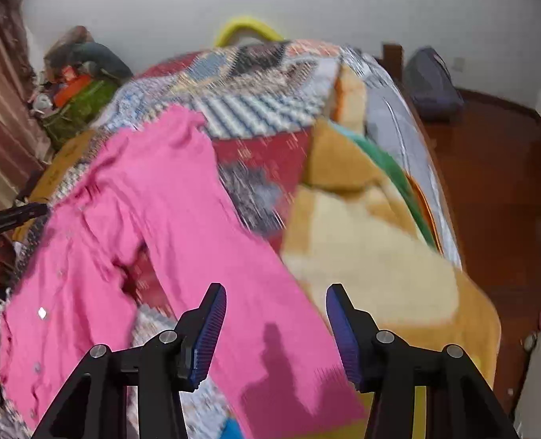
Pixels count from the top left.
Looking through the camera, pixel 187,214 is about 9 inches away.
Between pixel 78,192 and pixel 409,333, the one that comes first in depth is pixel 409,333.
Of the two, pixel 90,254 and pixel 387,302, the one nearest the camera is pixel 387,302.
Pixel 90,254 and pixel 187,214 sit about 5 inches from each other.
